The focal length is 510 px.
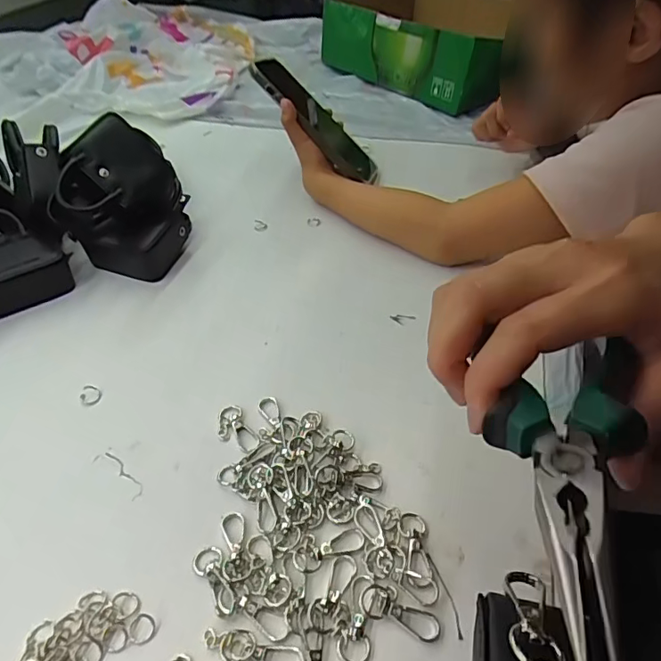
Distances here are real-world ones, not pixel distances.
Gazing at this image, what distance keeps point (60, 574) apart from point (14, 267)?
25.0 cm

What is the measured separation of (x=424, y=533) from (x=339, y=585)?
0.054 meters

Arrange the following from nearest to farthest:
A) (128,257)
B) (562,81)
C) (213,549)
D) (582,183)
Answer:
(213,549)
(582,183)
(128,257)
(562,81)

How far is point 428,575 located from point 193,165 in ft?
1.730

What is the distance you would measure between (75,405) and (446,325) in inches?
10.44

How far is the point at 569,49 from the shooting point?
42.7 cm

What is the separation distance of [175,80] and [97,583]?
749 millimetres

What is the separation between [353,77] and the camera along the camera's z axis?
79.4 cm

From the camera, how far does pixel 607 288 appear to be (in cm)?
18.3

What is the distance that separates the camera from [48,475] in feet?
1.004

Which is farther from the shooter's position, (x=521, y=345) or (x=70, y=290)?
(x=70, y=290)

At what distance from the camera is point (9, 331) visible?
39.9 centimetres

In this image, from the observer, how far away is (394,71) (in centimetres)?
74.3

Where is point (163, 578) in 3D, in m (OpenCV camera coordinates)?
(-0.086, 0.128, 0.263)

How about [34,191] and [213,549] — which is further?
[34,191]

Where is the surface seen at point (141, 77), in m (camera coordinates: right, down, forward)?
(-0.296, -0.397, 0.796)

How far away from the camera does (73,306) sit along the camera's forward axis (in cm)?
42.4

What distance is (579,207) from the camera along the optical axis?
0.374m

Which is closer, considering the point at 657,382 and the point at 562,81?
the point at 657,382

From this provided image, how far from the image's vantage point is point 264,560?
266 millimetres

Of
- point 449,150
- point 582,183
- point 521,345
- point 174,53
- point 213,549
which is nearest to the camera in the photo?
point 521,345

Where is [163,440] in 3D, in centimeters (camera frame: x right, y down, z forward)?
(-10.7, 7.1, 32.7)

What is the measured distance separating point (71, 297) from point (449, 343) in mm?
360
